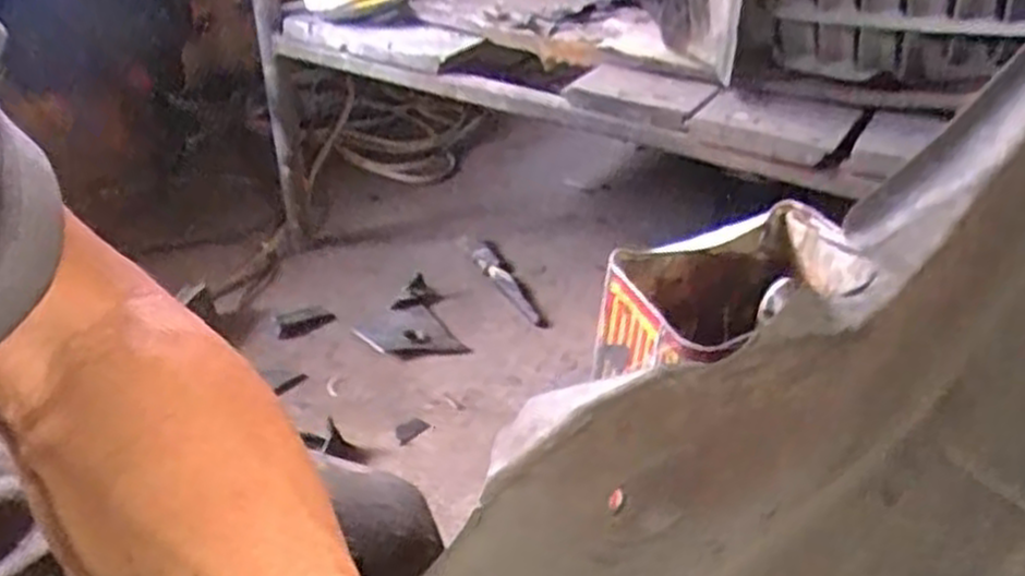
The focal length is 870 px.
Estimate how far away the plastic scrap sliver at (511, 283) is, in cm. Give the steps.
Edge pixels: (480, 243), (544, 328)
Real span ≈ 11.4 cm
Span in pixels = √((544 - 480)² + (328 - 243)²) = 106 px
Distance from the camera = focal length · real span / span in pixels = 870 · 11.4 / 106 = 93.6 cm
